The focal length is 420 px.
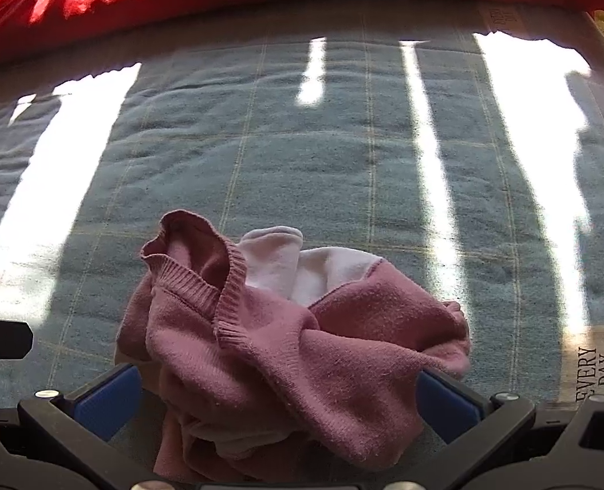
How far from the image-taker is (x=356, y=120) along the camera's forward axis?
517mm

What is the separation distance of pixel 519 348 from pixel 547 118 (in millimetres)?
328

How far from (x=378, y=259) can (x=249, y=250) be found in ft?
0.37

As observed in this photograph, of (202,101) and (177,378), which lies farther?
(202,101)

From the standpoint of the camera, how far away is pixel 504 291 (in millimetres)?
394

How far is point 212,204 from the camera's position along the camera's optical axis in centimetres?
48.0

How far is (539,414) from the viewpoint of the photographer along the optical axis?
0.263 feet

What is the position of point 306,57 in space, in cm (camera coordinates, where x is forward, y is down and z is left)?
(59.4, -28.0, -0.8)

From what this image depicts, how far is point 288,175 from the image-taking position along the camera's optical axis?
1.590 ft

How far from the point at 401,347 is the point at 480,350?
133mm

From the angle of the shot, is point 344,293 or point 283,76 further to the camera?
point 283,76

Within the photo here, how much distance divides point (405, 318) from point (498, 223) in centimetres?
19.3

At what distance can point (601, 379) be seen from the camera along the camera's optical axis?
0.34 metres

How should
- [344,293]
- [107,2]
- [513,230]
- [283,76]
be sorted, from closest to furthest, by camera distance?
[344,293] < [513,230] < [283,76] < [107,2]

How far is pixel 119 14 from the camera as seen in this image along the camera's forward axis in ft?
2.23

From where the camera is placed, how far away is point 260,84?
0.58 meters

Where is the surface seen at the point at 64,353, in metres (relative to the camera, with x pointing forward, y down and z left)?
(0.415, 0.119, 0.266)

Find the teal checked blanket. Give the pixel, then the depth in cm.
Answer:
(323,163), 48.8 cm
